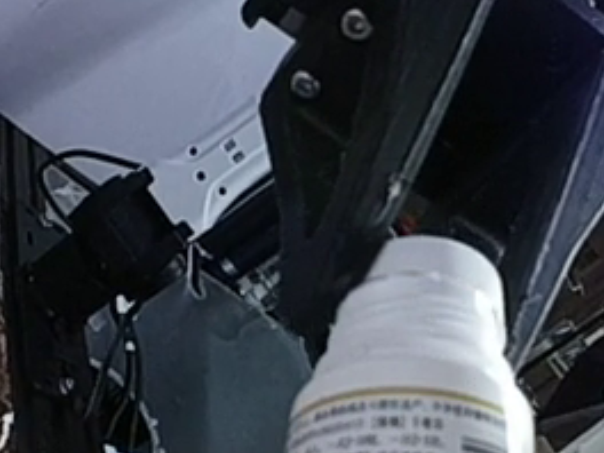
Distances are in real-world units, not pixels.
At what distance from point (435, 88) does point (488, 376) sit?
0.057 meters

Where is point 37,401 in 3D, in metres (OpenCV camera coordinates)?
(-0.191, 0.129, 0.541)

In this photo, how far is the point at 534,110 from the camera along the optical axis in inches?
6.72

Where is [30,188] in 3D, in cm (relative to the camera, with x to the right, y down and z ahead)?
(-25.4, -3.1, 70.9)

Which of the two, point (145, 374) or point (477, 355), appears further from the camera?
point (145, 374)

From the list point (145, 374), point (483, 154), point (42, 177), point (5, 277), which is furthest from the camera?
point (42, 177)

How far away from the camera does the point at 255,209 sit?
923 mm

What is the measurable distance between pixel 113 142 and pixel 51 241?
169 mm

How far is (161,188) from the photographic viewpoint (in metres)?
0.551

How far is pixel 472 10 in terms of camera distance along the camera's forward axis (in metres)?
0.141

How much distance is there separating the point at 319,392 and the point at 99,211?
0.479 meters

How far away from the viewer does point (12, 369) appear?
53.9 cm

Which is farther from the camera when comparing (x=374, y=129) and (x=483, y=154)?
(x=483, y=154)

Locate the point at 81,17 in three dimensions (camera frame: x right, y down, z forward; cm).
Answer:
(-20.9, -19.0, 69.6)

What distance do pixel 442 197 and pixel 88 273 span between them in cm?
44.4

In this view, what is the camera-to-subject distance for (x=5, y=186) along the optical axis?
26.54 inches

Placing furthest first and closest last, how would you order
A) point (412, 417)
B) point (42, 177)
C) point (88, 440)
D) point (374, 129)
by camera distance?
1. point (42, 177)
2. point (88, 440)
3. point (374, 129)
4. point (412, 417)

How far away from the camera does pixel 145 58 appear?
0.752 m

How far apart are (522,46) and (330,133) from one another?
4.6 centimetres

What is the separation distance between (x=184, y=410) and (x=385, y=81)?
62.3cm

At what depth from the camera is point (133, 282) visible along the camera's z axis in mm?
567

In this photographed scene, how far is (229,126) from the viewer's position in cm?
54.6

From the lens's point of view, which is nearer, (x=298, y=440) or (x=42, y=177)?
(x=298, y=440)
